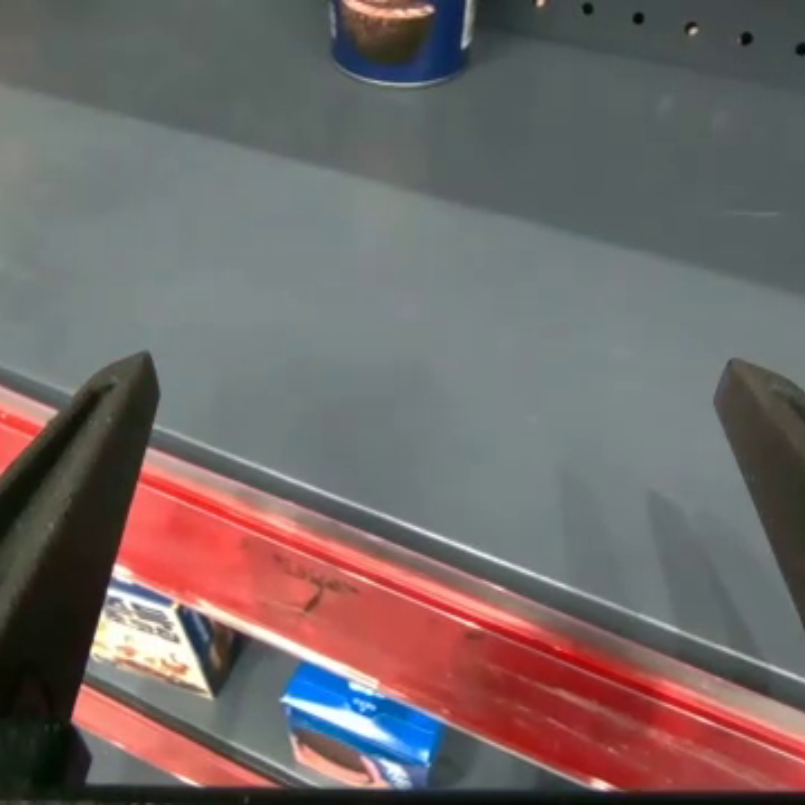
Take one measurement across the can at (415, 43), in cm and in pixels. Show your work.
Physical size ≈ 5.8 cm
Edge pixels: (334, 43), (470, 43)
Apparent size = 470 − 334 = 136 px
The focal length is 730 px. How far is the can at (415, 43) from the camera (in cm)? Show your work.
Distance = focal length × physical size / apparent size = 730 × 5.8 / 136 = 31.1 cm
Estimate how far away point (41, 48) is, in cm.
30.6
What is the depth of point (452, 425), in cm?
19.0
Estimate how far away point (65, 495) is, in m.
0.088
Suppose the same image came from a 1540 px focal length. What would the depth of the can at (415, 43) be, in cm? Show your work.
Distance = focal length × physical size / apparent size = 1540 × 5.8 / 136 = 65.7 cm
